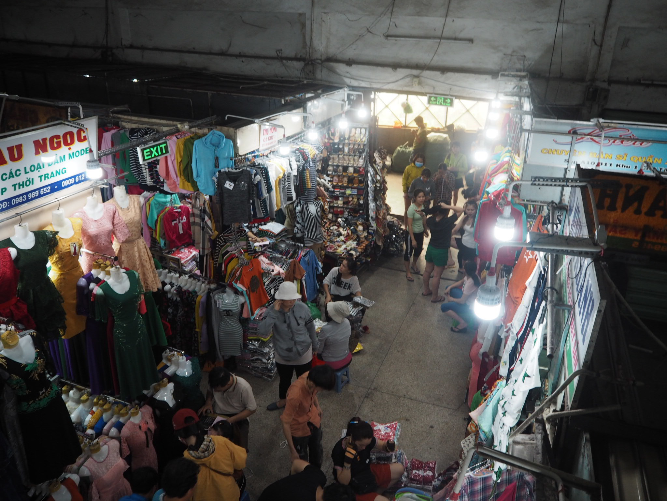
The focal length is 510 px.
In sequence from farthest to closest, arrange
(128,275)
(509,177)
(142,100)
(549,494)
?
(142,100), (509,177), (128,275), (549,494)

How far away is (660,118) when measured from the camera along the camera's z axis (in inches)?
365

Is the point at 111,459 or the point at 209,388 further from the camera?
the point at 209,388

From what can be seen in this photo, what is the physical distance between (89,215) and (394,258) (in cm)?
600

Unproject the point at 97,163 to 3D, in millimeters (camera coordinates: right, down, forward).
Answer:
(-2233, -819, 4809)

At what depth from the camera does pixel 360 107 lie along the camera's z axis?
10.5m

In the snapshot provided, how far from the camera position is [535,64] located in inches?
381

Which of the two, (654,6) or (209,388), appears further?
(654,6)

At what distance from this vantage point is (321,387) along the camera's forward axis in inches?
163

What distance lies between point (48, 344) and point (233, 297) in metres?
1.90

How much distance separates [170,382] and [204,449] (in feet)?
4.15

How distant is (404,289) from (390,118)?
27.6 feet

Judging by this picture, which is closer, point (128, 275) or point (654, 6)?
point (128, 275)

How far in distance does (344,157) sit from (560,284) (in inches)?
242

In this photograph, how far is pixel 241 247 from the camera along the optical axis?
6457mm

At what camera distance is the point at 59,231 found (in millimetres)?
4516

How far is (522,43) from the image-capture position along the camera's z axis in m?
9.59

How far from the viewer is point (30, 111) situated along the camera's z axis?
289 inches

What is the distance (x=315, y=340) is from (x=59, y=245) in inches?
102

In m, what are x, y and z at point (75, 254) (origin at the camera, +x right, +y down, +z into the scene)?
(-2.36, 0.04, 4.65)

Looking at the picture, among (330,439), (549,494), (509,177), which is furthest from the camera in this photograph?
(509,177)

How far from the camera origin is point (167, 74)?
1065 centimetres

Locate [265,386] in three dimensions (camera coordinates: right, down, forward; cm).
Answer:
(-83, 165, 614)
